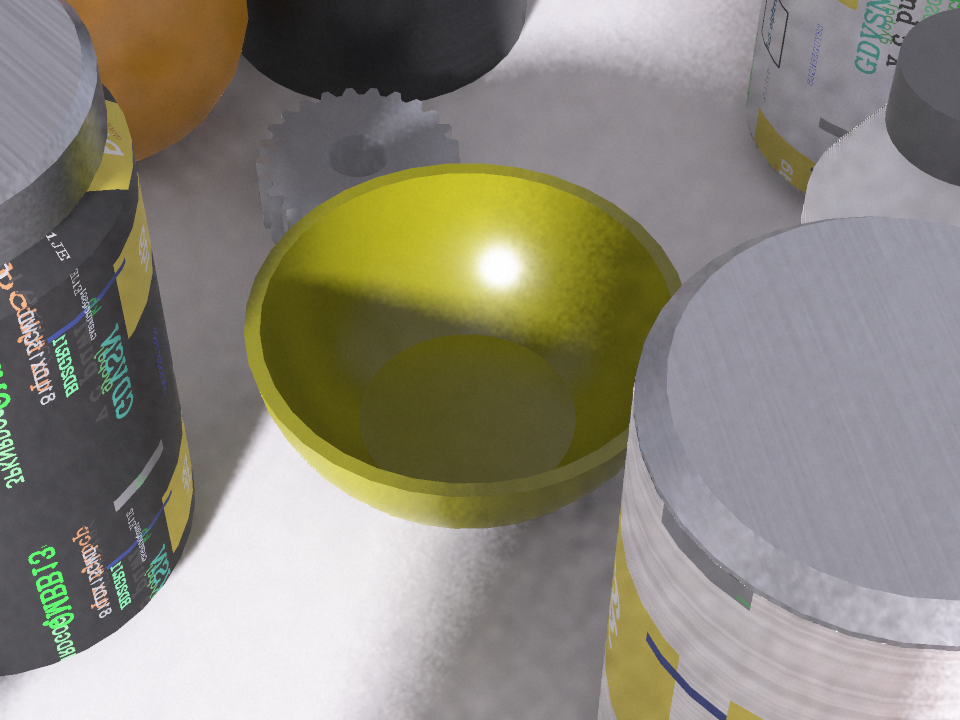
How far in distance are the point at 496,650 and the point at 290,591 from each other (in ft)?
0.137

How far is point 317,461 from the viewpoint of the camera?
0.339 meters

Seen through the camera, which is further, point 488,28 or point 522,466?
point 488,28

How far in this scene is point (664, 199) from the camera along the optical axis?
42.7cm

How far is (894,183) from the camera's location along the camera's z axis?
0.304 metres

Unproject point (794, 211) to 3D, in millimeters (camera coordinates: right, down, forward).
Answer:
(72, -34, 425)

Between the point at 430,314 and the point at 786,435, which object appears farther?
the point at 430,314

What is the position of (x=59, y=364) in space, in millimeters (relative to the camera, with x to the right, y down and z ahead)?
(-65, 1, 288)

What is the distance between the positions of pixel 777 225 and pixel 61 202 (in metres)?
0.197

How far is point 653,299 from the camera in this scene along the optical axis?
370 mm

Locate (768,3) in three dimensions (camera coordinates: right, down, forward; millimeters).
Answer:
(64, -79, 409)

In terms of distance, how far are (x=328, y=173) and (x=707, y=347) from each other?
175 mm

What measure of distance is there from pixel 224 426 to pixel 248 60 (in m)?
0.115

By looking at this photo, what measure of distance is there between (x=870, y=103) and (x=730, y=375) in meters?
0.162

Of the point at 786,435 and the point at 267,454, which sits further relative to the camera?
the point at 267,454

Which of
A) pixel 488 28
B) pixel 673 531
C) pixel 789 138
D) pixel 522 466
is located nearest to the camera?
pixel 673 531

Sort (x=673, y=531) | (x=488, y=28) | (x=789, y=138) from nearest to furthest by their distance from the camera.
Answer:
(x=673, y=531), (x=789, y=138), (x=488, y=28)

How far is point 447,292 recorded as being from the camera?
39.4 centimetres

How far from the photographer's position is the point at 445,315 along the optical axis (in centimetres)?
39.4

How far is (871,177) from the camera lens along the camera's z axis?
30.7 centimetres

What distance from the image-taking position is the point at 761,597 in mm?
232

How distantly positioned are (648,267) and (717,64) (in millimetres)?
107

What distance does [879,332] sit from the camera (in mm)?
254
